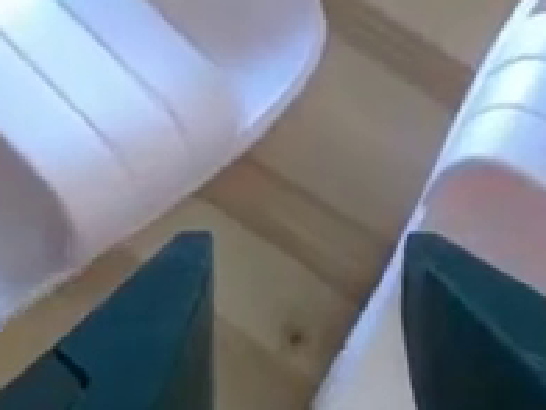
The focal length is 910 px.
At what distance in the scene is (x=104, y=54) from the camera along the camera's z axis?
294 millimetres

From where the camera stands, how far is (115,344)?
0.075 meters

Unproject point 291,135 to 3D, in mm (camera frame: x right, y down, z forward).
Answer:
(7, -27, 347)

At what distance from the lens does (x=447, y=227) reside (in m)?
0.322

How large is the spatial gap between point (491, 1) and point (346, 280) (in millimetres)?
123

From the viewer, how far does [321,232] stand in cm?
34.3

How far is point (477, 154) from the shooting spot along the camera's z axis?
291mm

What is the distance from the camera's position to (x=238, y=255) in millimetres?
341

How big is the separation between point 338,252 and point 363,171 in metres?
0.032

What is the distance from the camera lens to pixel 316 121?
1.140 feet

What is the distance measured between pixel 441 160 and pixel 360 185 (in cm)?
3.9

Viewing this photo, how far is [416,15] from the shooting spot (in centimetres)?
35.3

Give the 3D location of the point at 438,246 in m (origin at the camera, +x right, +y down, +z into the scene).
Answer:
(0.018, 0.004, 0.103)

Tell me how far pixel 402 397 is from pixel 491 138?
0.100 m

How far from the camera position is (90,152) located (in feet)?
0.949

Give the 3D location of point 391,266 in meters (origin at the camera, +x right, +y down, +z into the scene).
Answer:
(0.042, 0.021, 0.330)
